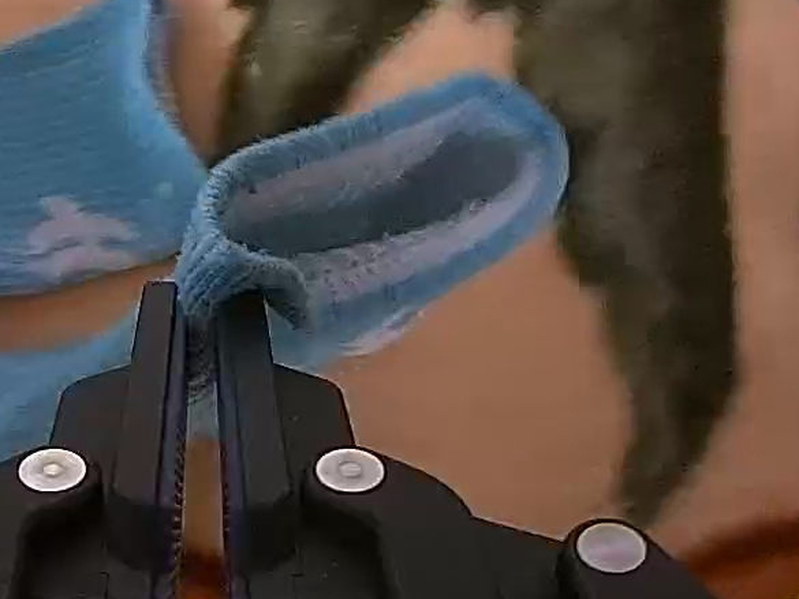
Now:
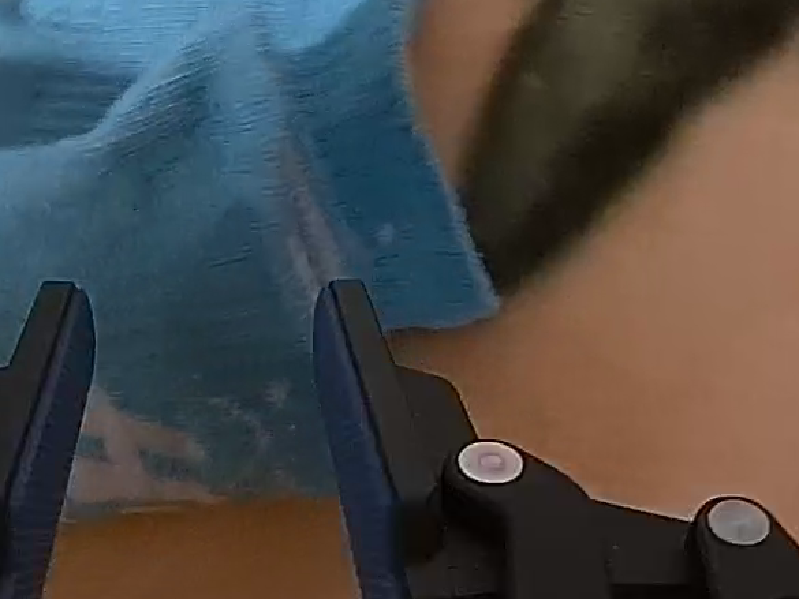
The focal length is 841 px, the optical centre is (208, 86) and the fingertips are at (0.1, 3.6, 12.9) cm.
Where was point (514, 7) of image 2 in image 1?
[234, 26]
